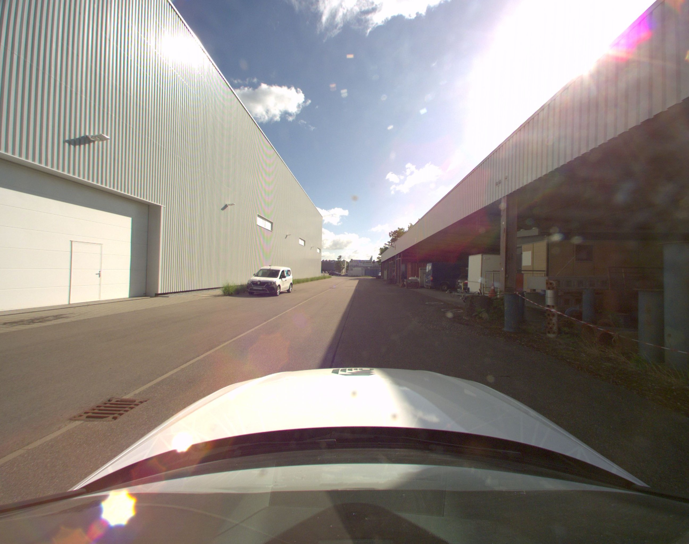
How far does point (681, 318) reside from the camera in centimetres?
386

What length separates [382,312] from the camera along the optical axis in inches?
388

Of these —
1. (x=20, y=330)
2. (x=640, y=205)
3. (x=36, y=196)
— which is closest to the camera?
(x=20, y=330)

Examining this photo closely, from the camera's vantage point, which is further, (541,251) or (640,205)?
(640,205)

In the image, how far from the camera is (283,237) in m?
31.8

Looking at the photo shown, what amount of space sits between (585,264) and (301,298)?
12513 millimetres

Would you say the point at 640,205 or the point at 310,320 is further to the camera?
the point at 640,205

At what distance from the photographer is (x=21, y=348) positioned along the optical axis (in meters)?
4.69

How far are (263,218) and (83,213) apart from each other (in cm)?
1654

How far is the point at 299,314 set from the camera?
947 centimetres

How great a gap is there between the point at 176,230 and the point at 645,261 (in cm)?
1992

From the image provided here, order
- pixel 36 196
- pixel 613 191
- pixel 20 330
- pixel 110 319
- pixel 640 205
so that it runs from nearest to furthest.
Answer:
pixel 20 330 < pixel 110 319 < pixel 36 196 < pixel 613 191 < pixel 640 205

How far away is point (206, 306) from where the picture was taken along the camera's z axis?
10.4 m

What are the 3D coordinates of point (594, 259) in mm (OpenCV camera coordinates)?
(8461, -362, 8909)

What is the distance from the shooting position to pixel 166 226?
42.3 ft

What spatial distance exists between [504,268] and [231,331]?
8.25m

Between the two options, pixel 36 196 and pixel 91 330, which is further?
pixel 36 196

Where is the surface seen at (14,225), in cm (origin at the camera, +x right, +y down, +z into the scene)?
(-1011, -133, 778)

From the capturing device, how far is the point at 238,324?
25.0ft

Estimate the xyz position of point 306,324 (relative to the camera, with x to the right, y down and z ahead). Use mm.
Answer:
(-1283, 1573, 7643)

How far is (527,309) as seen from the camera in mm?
7520

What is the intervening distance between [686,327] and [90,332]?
38.1ft

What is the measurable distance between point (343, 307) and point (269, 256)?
1831cm
